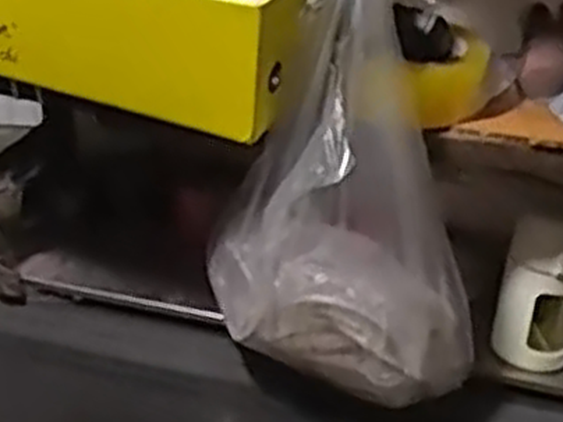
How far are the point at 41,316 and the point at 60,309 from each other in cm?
2.3

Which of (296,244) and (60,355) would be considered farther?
(60,355)

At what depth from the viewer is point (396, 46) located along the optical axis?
79.7 cm

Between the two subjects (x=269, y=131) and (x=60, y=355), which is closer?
(x=269, y=131)

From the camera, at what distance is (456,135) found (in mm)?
828

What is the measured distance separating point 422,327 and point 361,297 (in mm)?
69

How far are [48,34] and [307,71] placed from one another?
220 millimetres

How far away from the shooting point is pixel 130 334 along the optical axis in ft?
3.335

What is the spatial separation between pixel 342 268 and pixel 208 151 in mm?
339

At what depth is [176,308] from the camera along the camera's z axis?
3.428 ft

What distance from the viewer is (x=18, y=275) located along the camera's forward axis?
1.041 meters

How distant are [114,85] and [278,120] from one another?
0.139 m

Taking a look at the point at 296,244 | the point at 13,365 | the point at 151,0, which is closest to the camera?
the point at 151,0

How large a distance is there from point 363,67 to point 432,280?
19.3 cm

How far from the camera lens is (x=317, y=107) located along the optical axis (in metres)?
0.794

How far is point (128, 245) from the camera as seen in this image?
121.8cm

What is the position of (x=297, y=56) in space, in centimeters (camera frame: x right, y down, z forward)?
(1.3, -12.5, 79.8)

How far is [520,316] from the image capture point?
0.955m

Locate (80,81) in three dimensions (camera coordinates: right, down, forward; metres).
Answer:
(-0.171, -0.110, 0.826)

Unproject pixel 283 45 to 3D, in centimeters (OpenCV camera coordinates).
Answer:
(0.1, -13.3, 79.3)

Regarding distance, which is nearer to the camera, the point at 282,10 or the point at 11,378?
the point at 282,10

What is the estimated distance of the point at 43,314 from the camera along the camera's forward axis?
1030mm

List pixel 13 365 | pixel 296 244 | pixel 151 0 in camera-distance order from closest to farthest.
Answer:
pixel 151 0 < pixel 296 244 < pixel 13 365
